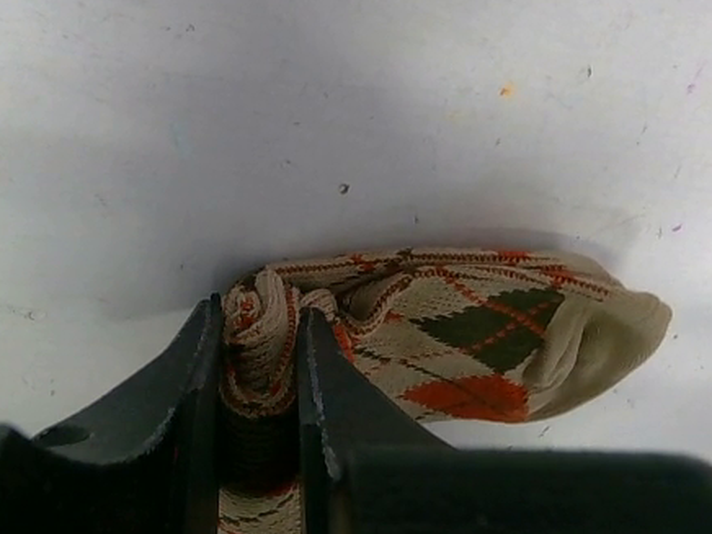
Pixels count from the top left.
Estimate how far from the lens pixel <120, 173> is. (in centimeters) ~12 centimeters.
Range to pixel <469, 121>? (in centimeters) ~15 centimeters.
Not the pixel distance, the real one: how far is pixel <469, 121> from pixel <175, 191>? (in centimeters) ~7 centimeters.
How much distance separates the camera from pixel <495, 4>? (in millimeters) ~132 millimeters.
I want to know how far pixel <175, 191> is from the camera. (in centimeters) ~13 centimeters.
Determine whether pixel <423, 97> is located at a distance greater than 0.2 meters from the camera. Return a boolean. False
